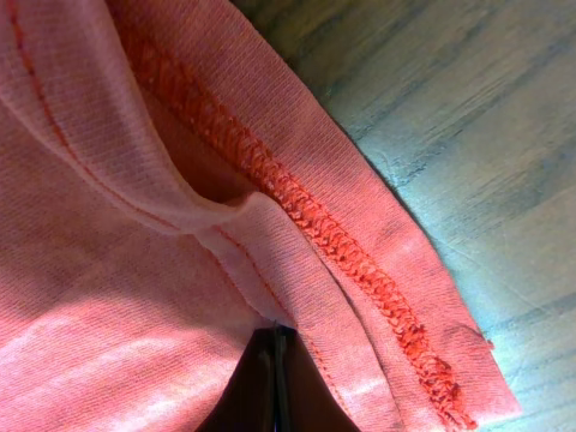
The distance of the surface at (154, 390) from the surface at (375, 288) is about 6.4 cm.
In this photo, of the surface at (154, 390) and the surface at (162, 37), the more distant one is the surface at (154, 390).
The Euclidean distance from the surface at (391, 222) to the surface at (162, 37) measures 5.5 cm.
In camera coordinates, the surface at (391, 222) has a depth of 8.2 cm.
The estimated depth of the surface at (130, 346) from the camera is 9.1 cm.
